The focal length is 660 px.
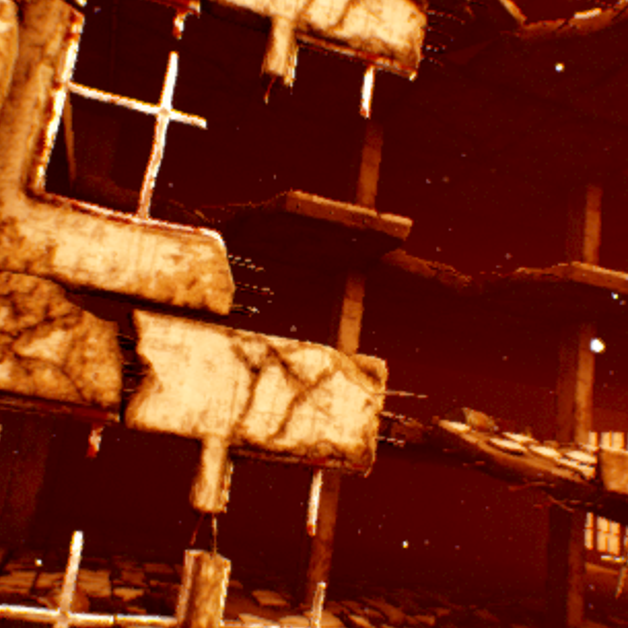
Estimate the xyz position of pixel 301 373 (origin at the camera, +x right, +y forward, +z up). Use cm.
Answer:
(-8, 407, -37)

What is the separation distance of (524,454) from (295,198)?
4.83 meters

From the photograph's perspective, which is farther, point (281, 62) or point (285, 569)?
point (285, 569)

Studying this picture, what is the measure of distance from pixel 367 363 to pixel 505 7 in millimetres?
7838

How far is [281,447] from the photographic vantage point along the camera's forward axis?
3.95 metres

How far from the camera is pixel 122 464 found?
57.5ft

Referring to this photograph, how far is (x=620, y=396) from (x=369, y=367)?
65.4ft

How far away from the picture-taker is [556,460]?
8810 millimetres

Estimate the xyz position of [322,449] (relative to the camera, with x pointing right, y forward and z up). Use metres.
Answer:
(0.04, 4.04, -0.83)

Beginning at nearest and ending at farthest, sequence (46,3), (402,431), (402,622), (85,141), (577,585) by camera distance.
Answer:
(46,3), (402,431), (402,622), (577,585), (85,141)

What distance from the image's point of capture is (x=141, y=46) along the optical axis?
1115 centimetres

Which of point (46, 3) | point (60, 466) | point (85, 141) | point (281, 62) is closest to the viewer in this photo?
point (46, 3)

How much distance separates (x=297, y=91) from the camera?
39.9ft

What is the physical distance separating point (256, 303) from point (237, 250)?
387 cm

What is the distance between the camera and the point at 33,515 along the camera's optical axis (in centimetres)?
1217

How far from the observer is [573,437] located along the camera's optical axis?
1292cm

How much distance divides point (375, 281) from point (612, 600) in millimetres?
10308

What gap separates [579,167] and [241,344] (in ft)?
38.2

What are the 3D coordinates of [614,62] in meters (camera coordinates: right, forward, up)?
(4.55, 10.19, 3.82)

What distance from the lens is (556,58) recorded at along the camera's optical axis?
10245 millimetres

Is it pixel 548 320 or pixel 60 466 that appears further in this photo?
pixel 60 466

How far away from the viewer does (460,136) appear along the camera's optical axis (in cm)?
1277

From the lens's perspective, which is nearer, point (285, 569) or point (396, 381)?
point (285, 569)
